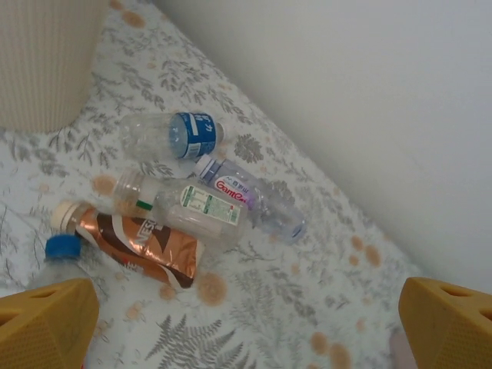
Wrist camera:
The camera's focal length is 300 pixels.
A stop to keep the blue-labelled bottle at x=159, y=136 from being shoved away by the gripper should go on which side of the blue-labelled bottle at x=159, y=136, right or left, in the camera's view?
Left

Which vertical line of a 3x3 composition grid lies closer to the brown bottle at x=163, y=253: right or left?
Left

